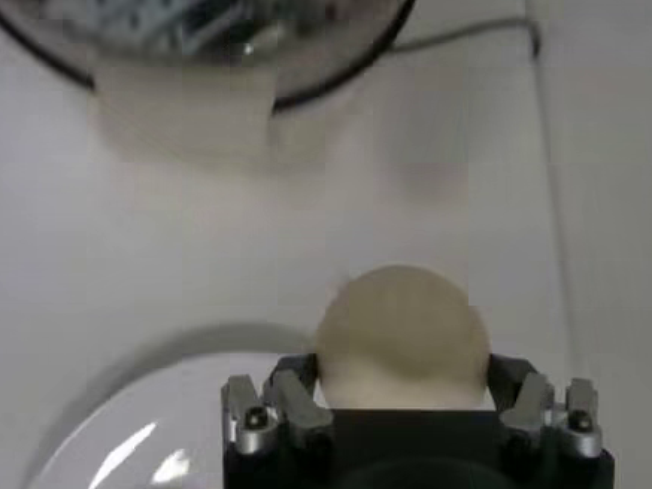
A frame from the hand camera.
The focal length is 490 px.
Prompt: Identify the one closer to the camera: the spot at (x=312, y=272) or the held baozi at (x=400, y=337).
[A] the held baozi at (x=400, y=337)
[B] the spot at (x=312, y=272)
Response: [A] the held baozi at (x=400, y=337)

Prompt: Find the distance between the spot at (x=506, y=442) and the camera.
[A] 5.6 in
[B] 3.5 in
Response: [A] 5.6 in

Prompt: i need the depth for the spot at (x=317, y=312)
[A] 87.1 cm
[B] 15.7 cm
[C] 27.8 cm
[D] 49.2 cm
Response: [D] 49.2 cm

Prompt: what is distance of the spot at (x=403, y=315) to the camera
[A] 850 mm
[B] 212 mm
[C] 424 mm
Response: [B] 212 mm

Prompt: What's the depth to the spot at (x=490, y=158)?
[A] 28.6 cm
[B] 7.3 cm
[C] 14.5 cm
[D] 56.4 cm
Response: [D] 56.4 cm

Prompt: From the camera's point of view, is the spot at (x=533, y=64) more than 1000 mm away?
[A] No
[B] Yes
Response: [A] No

